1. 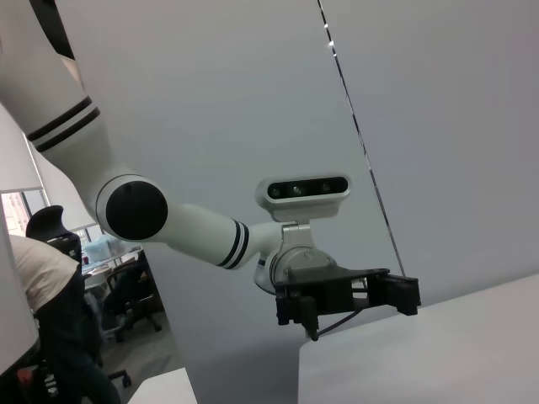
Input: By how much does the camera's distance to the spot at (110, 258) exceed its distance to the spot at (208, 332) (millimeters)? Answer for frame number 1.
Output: 3092
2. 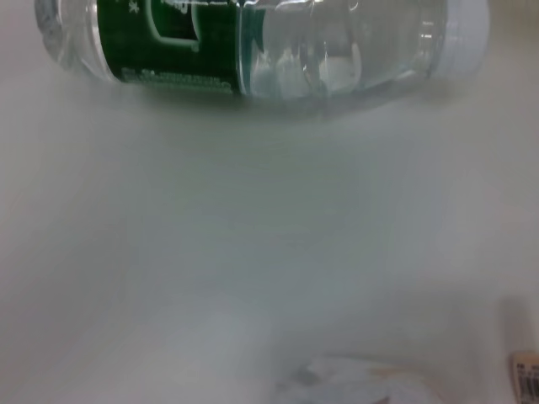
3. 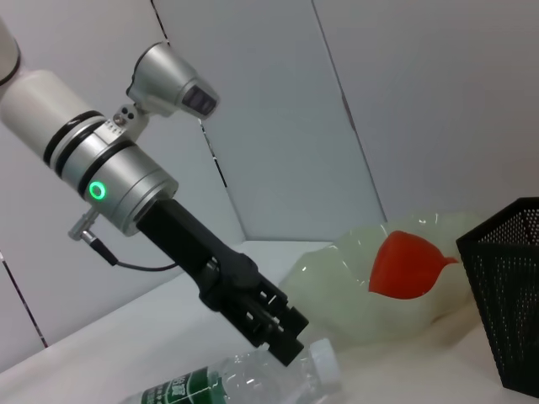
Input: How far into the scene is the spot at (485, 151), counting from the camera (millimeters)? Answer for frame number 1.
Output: 809
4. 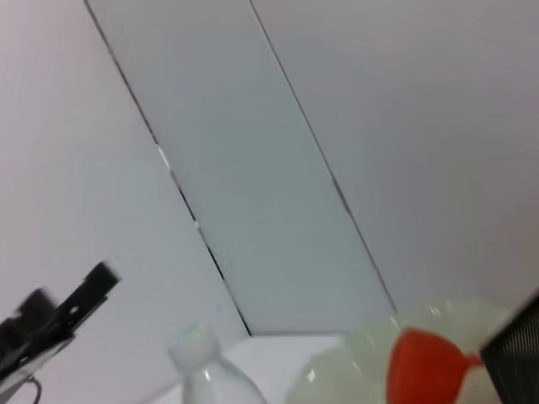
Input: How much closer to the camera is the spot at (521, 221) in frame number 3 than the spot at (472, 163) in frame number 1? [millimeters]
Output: 466
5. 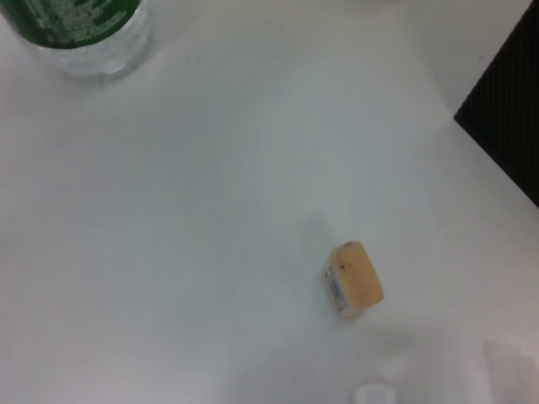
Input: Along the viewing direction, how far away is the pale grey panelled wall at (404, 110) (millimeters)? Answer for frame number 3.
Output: 580
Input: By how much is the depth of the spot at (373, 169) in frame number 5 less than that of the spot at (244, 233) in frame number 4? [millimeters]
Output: 609
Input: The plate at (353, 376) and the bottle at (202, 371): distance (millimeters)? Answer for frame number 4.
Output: 235
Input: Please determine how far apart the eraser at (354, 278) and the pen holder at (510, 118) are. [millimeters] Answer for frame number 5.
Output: 89
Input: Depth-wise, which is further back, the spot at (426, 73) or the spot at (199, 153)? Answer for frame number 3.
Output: spot at (199, 153)
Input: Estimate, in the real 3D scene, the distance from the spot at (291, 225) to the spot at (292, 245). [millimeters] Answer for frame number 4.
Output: 35
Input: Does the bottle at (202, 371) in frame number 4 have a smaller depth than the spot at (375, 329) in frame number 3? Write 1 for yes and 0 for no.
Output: 1
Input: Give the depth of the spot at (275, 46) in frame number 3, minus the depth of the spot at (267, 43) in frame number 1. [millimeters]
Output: -110
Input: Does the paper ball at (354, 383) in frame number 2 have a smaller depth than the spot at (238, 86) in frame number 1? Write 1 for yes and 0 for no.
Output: 1
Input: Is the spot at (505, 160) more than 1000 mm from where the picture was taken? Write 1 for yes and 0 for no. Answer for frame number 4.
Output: 0
